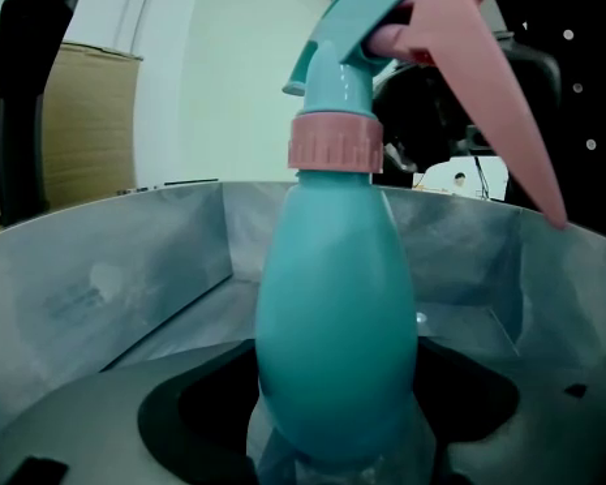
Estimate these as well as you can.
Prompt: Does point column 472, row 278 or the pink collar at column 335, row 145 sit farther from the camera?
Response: point column 472, row 278

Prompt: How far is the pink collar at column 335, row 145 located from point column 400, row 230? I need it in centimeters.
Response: 16.5 cm

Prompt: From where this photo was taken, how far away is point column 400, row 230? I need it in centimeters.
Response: 18.9 cm

